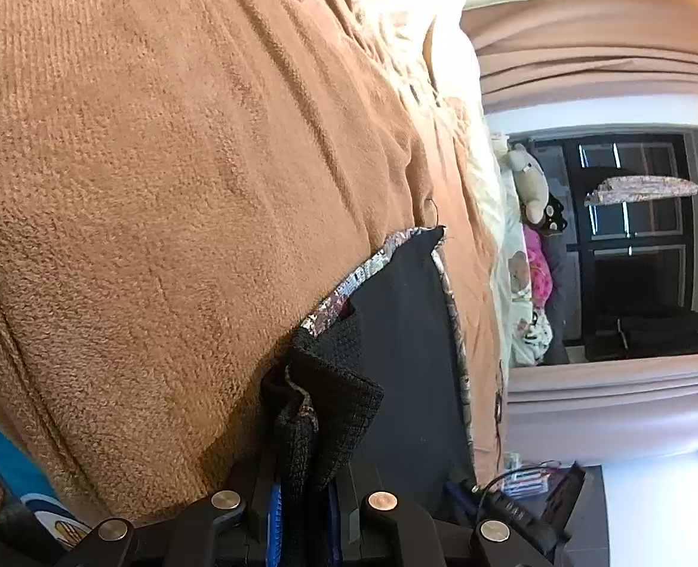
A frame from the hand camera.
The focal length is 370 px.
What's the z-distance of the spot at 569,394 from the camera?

Somewhere near 63.8 in.

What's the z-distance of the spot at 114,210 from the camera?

Somewhere near 2.9 in.

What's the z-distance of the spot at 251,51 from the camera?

Somewhere near 5.4 in.

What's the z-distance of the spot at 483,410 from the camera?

Somewhere near 27.0 in.

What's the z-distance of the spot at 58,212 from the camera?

Somewhere near 2.4 in.

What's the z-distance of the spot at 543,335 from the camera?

Somewhere near 69.7 in.

